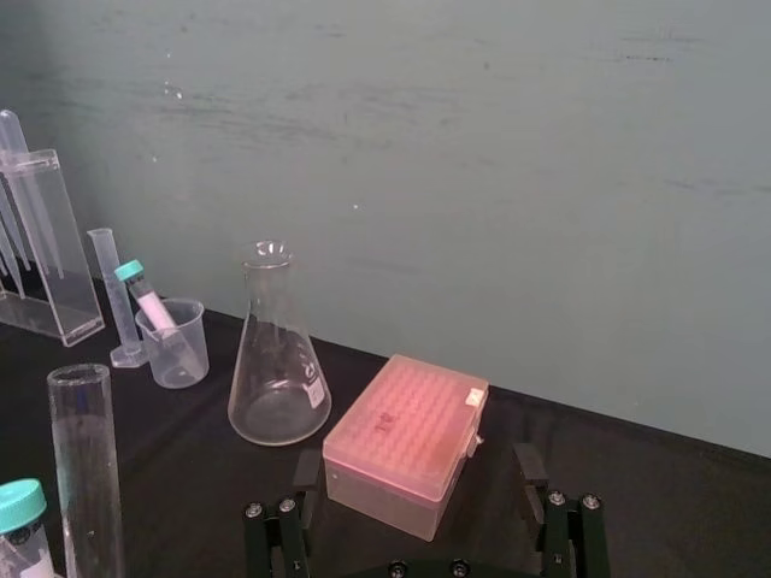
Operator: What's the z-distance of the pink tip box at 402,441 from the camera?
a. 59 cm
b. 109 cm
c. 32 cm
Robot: c. 32 cm
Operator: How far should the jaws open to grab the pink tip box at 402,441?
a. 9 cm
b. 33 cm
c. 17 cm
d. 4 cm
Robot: a. 9 cm
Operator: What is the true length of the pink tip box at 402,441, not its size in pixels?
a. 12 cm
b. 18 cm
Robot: a. 12 cm
